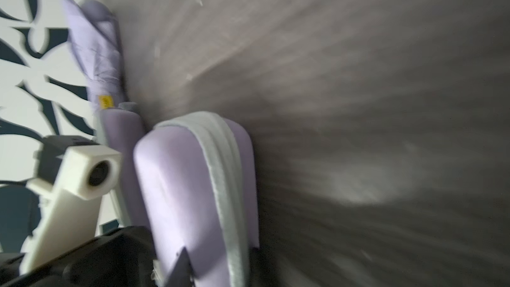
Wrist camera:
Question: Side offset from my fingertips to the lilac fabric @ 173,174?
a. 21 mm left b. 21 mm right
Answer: a

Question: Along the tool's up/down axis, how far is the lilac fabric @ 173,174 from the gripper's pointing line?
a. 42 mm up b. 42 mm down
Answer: a

